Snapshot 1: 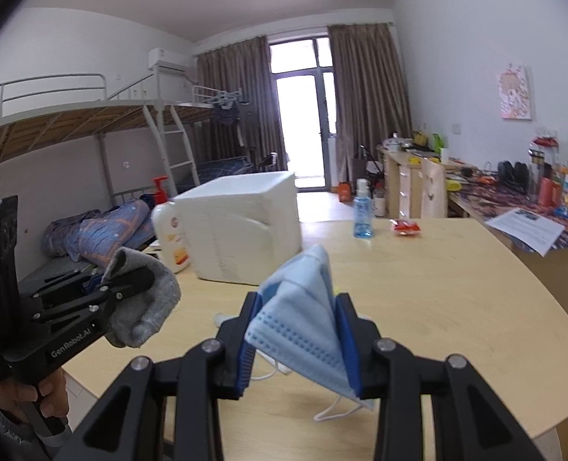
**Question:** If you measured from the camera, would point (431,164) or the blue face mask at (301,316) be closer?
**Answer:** The blue face mask at (301,316).

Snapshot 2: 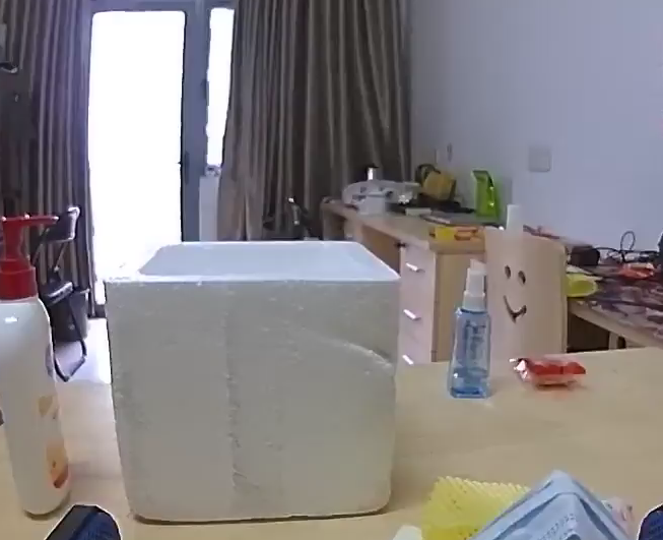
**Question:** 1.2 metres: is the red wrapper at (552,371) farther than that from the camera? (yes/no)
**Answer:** No.

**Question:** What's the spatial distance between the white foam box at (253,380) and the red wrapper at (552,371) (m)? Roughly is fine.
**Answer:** 0.4 metres.

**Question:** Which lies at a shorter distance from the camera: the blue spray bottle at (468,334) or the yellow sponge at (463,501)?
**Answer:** The yellow sponge.

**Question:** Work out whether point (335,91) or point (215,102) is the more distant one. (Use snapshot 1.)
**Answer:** Point (335,91).

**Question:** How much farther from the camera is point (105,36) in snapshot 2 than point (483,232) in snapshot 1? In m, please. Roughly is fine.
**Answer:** 3.2 metres.

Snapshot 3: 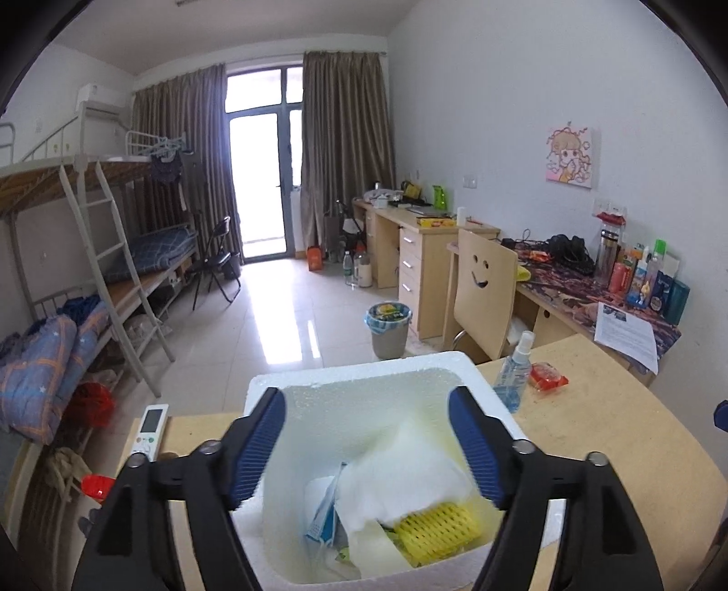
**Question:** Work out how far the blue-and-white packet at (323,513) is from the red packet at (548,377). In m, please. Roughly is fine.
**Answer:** 0.4 metres.

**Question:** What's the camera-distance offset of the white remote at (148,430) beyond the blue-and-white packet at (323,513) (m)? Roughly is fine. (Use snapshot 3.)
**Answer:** 0.1 metres.

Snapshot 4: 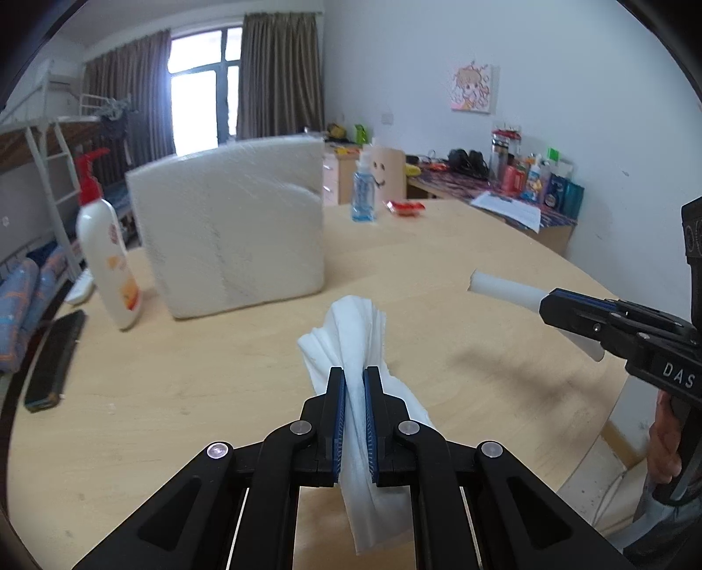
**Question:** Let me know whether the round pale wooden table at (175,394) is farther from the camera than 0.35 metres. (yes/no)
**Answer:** No.

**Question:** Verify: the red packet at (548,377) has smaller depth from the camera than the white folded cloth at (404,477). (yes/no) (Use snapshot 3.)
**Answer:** No.

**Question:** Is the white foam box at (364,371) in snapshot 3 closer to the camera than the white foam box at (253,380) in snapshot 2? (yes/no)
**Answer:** Yes.

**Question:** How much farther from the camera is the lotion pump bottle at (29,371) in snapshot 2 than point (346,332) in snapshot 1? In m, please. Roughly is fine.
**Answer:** 0.3 metres.

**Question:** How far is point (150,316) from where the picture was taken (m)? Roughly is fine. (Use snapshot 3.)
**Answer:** 1.4 metres.

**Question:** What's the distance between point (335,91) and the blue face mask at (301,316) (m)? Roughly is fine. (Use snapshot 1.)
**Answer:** 3.9 metres.

